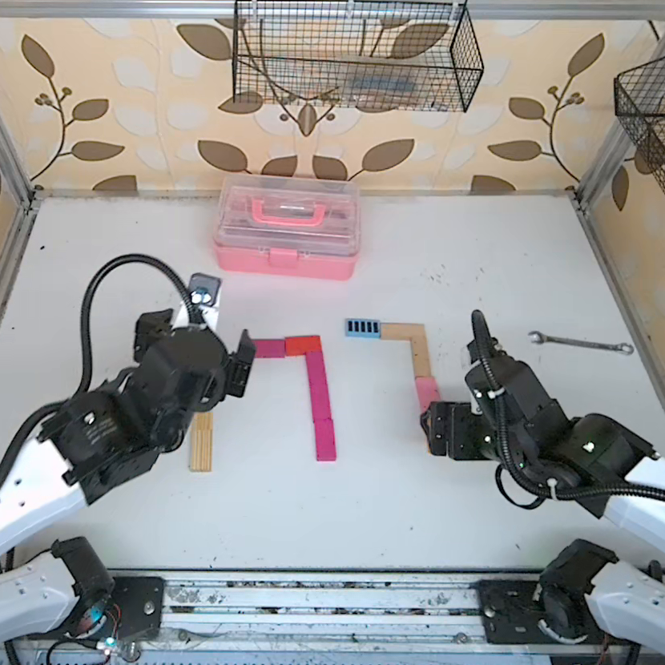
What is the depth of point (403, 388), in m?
0.959
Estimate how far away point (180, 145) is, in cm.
116.8
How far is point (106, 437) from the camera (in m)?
0.508
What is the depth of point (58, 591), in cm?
61.8
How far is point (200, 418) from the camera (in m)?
0.907
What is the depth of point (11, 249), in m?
1.204
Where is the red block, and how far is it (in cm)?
(298, 346), 99.3 cm
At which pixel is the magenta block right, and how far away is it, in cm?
(320, 403), 92.9 cm
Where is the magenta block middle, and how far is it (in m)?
(317, 374), 0.970 m
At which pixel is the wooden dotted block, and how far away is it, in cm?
(422, 362), 98.0 cm
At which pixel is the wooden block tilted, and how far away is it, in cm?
(202, 432), 89.8 cm
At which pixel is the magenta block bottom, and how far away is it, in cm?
(326, 445), 88.9 cm
